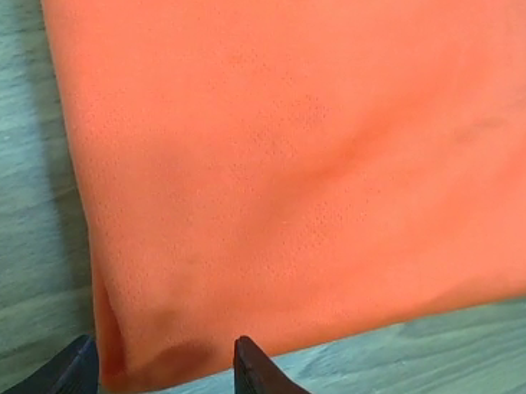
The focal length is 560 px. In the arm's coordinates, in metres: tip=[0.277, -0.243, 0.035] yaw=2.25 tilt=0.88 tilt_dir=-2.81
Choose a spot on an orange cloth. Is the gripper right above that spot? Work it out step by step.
Orange cloth: at (341, 133)
Spot straight below the gripper: (149, 344)
Gap right in the picture: about 0.063 m
Gap up in the picture: about 0.064 m
Picture right, in the arm's axes = (cos(yaw), sin(yaw)) = (cos(2.25), sin(2.25)) = (-0.628, 0.778)
Picture up, in the arm's axes = (-sin(yaw), cos(yaw)) = (-0.778, -0.628)
Move = gap right * picture right + gap up * picture up = 0.063 * (-0.628, 0.778) + 0.064 * (-0.778, -0.628) = (-0.089, 0.009) m
Goal = tip + move = (0.277, -0.243) + (-0.089, 0.009) = (0.188, -0.234) m
Length of the move = sqrt((-0.089)^2 + 0.009^2) = 0.089 m
Lined up (within 0.02 m)? 0.089 >= 0.02, so no
